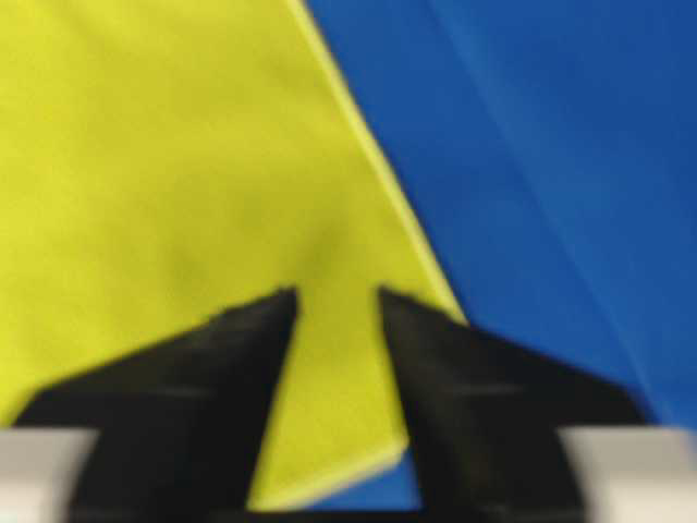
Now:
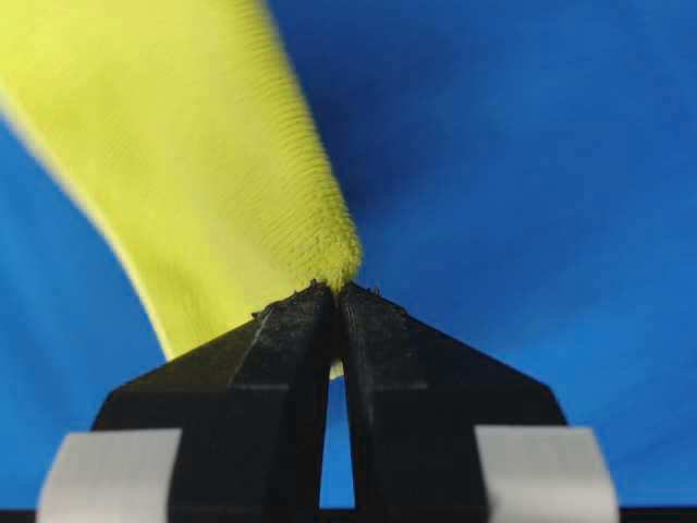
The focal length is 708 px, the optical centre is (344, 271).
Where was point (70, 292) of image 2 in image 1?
out of view
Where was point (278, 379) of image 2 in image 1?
on the gripper
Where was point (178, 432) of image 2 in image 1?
on the gripper
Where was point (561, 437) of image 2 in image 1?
on the gripper
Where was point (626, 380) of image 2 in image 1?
out of view
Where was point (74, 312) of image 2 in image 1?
out of view
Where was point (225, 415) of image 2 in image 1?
on the gripper
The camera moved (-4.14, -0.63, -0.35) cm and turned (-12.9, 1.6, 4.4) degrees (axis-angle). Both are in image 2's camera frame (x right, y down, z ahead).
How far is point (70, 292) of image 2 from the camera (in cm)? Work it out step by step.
Same point in image 1: out of view, so can't triangulate
Depth by eye ≈ 26.9 cm
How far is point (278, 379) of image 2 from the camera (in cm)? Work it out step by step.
Same point in image 1: it moves with the camera, so can't triangulate
Depth by eye ≈ 8.8 cm
